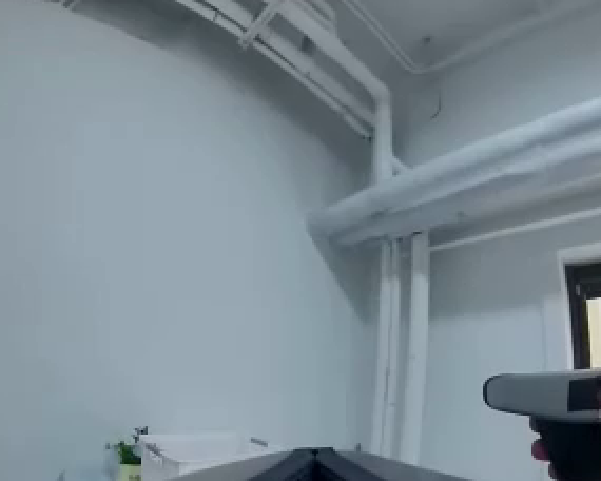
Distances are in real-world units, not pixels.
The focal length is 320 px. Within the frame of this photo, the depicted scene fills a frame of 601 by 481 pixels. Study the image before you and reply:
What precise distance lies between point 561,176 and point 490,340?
0.790 m

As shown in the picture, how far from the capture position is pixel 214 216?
1446 mm

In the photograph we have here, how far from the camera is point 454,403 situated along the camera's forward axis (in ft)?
4.261

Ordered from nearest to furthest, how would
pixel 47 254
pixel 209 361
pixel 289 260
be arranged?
1. pixel 47 254
2. pixel 209 361
3. pixel 289 260

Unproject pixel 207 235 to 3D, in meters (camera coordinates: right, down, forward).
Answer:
(-0.410, -0.029, 1.396)

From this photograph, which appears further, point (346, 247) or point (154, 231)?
point (346, 247)

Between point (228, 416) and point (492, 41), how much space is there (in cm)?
255.6

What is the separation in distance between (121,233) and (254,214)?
0.642m

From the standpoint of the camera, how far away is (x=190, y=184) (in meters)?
1.408

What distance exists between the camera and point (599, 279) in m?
1.198

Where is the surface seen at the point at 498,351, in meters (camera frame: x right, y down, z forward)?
(0.917, 0.487, 1.257)

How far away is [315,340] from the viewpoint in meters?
1.622

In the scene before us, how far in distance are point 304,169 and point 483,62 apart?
1310 millimetres

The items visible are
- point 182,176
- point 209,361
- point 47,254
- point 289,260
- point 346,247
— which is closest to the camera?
point 47,254

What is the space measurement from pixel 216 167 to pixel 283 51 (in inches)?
27.74

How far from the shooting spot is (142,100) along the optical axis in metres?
1.357

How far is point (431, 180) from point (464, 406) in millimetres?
1046

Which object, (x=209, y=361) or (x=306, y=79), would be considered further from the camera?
(x=306, y=79)

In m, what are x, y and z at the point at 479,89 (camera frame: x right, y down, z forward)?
(1.026, -0.913, 1.674)

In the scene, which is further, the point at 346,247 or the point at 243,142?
the point at 346,247

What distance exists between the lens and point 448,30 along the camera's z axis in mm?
1880

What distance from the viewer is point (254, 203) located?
1.615 meters

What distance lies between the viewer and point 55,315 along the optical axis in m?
0.919
